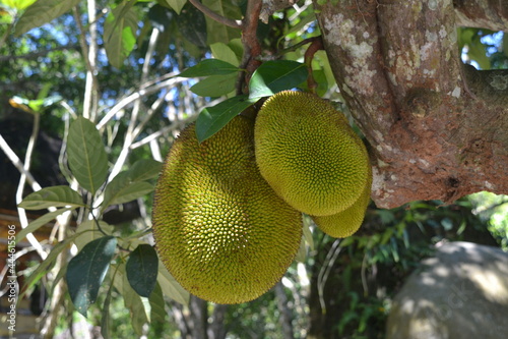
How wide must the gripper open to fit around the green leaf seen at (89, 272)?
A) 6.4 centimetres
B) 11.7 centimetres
A)
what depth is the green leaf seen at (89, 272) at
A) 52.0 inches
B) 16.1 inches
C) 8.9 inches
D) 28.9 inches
A)
